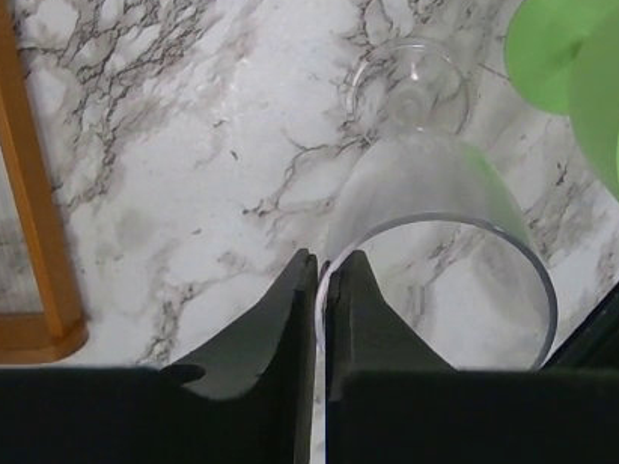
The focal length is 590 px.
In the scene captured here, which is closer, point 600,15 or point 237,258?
point 600,15

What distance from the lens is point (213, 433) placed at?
0.151 ft

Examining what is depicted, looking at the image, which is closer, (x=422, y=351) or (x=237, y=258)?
(x=422, y=351)

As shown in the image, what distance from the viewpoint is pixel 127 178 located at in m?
0.353

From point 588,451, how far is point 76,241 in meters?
0.379

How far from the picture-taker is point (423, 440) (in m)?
0.031

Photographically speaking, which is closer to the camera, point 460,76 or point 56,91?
point 460,76

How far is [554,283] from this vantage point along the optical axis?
0.359 meters

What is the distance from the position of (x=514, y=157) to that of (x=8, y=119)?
0.894 ft

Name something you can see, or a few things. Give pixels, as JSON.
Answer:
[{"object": "clear wine glass", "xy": [431, 198]}]

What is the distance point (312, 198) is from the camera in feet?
1.143

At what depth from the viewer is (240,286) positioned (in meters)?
0.379

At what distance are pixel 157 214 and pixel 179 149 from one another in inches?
1.75

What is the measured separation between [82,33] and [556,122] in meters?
0.263

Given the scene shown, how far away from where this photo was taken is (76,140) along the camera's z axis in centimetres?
34.6

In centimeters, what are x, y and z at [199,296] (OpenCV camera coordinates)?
(-6.9, 4.0, 38.5)

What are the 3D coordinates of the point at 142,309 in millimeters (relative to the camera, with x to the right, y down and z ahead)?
(-106, 49, 392)

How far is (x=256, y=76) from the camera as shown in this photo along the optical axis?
12.61 inches
